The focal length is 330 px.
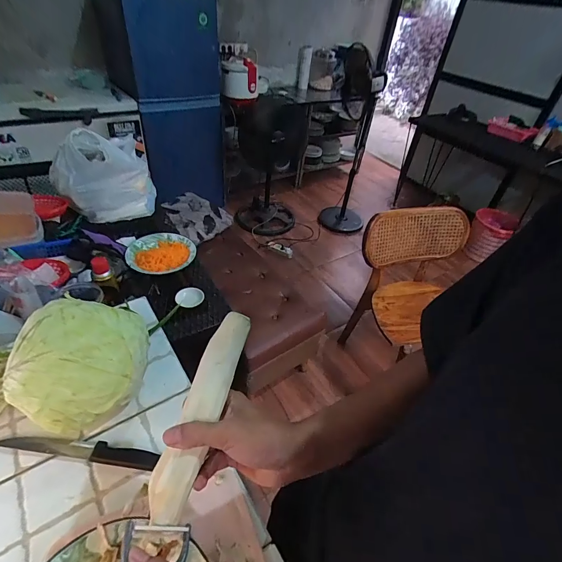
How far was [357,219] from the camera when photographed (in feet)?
9.252

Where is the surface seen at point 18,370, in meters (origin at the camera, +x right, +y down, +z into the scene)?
(-0.343, 0.116, 0.434)

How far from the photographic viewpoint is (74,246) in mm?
932

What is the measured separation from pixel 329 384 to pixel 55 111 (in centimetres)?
189.8

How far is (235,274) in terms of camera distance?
1.579m

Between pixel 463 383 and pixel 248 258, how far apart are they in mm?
1387

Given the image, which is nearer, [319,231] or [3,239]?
[3,239]

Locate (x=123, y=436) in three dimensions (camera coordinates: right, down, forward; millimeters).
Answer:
(-234, 230, 493)

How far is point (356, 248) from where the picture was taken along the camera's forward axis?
102.71 inches

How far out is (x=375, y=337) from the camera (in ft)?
6.322

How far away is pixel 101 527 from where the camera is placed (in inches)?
15.09

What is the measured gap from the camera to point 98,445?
0.475m

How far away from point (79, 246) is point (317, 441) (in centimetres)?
88.6

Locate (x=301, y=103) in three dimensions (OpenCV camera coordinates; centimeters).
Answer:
(15.1, -128.6, 240.5)

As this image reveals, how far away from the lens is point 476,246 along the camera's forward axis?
95.30 inches

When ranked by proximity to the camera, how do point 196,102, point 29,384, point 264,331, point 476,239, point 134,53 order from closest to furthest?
1. point 29,384
2. point 264,331
3. point 134,53
4. point 196,102
5. point 476,239

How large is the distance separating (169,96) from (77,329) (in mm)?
1838

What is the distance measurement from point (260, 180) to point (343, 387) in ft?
5.509

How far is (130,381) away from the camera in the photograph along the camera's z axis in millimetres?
483

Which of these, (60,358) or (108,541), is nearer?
(108,541)

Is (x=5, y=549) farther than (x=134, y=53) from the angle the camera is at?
No

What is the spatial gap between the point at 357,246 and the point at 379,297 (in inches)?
47.77

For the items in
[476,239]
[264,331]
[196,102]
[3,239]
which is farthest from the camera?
[476,239]
